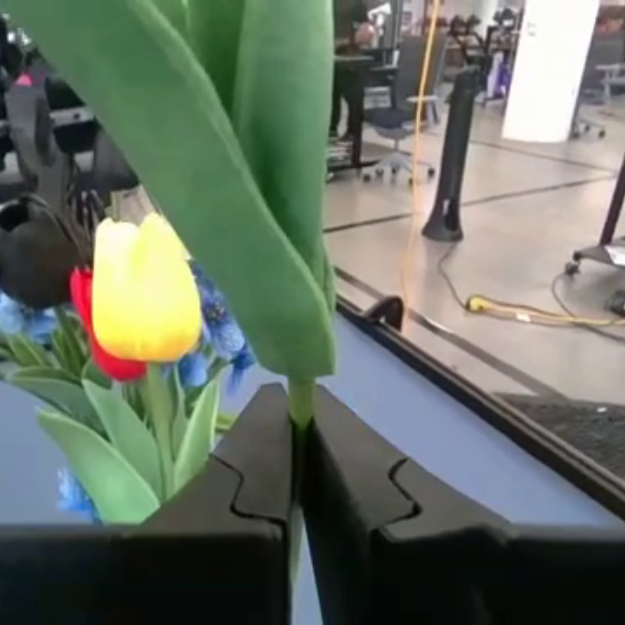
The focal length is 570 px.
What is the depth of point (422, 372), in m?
0.687
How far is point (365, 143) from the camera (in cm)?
504.3
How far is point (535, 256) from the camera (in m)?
3.378
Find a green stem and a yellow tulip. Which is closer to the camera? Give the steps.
Green stem: pixel (160, 408), depth: about 20.6 cm
Yellow tulip: pixel (146, 306), depth: about 16.9 cm
Comparison: 16.9 < 20.6
Closer to the camera: yellow tulip
